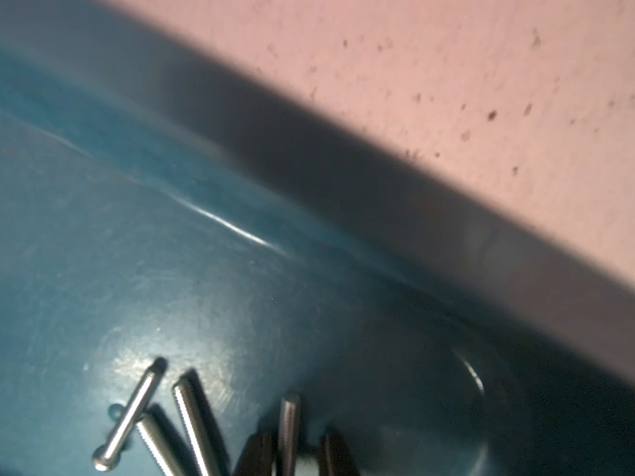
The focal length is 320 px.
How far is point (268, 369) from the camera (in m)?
0.094
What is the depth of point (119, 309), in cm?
9.3
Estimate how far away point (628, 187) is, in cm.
8.1
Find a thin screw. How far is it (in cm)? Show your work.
Pixel: (105, 458)
Opposite edges: (98, 470), (165, 363)
Size in pixels = sqrt((165 - 98)**2 + (470 - 363)**2) = 126 px
Physical size ~ 3.9 cm
Distance = focal length * physical size / size in pixels = 320 * 3.9 / 126 = 9.9 cm
